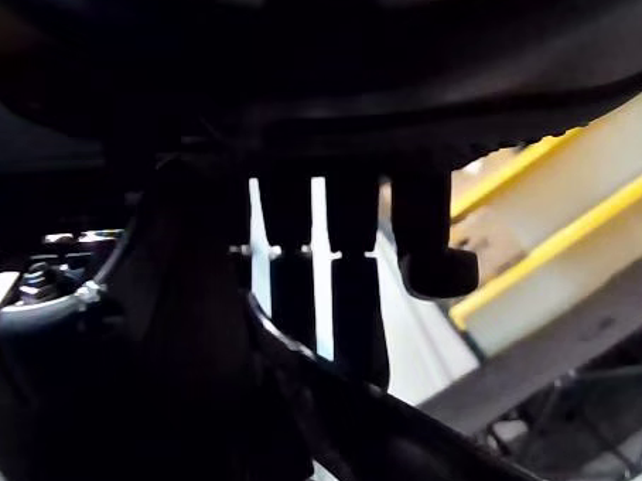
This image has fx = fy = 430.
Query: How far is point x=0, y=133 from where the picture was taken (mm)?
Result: 62 millimetres
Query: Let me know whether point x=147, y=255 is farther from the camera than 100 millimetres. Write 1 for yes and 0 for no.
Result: 0
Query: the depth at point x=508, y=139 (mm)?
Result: 74 millimetres
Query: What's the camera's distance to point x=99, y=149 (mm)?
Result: 62 millimetres
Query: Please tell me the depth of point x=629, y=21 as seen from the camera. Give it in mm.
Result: 61 millimetres
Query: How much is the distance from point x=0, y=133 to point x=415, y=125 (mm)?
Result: 64 millimetres
